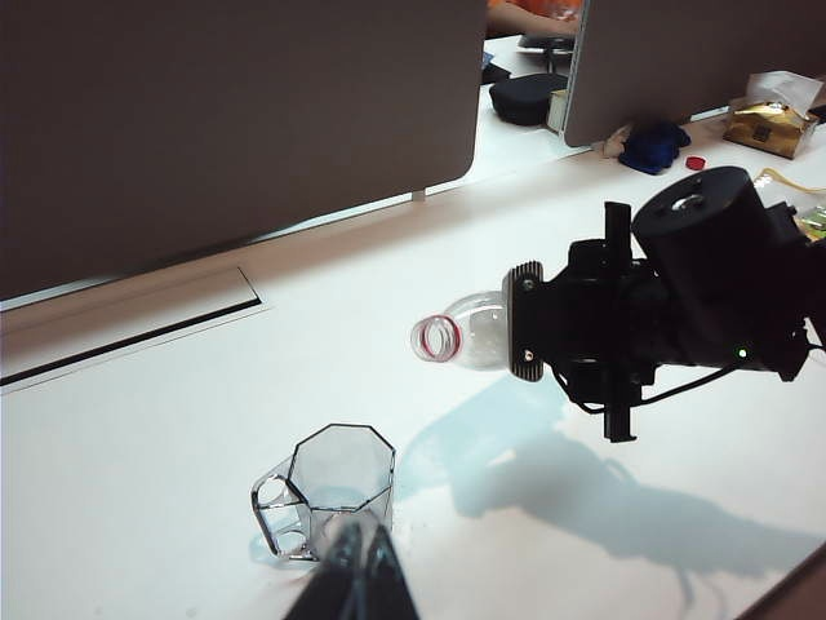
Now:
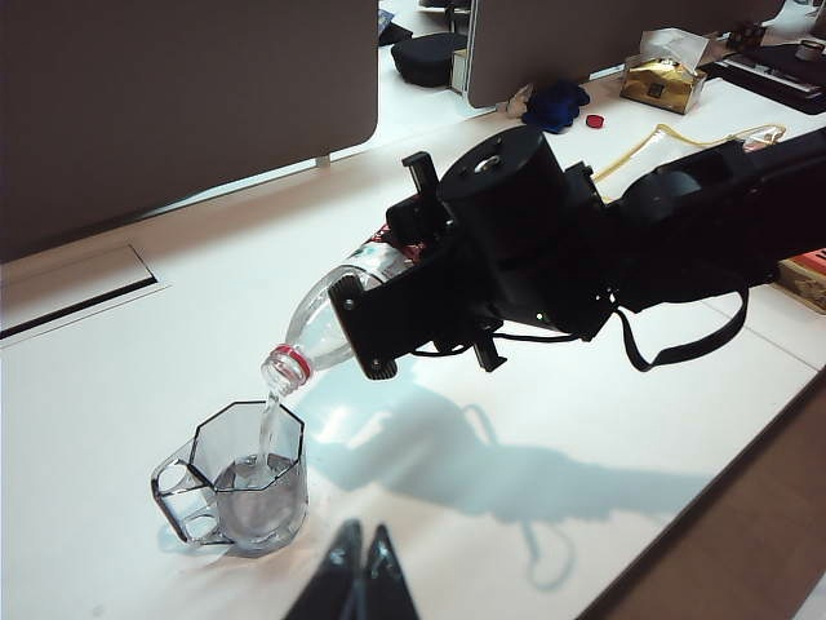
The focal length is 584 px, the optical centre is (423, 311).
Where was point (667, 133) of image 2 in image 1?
[773, 178]
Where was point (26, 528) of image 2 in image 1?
[131, 528]
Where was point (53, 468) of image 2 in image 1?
[159, 472]
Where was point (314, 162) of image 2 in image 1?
[410, 196]
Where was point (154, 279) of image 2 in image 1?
[258, 300]
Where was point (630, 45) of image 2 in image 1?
[735, 87]
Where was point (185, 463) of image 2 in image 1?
[283, 478]
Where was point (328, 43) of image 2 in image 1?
[433, 84]
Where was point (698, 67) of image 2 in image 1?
[810, 111]
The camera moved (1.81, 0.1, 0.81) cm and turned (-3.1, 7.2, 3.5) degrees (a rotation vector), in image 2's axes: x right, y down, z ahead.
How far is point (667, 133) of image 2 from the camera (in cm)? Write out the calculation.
In image 1: (773, 178)
Lens distortion: small
Without the rotation = (773, 178) rotated by (3.1, -7.2, -3.5) degrees = (675, 136)
Disparity in x = 675 - 667 = 8 px, too small to triangulate
Depth ≈ 110.0 cm
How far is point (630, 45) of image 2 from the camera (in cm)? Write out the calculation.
In image 1: (735, 87)
Lens distortion: small
Without the rotation = (735, 87) rotated by (3.1, -7.2, -3.5) degrees = (638, 48)
Disparity in x = 638 - 630 = 8 px, too small to triangulate
Depth ≈ 124.5 cm
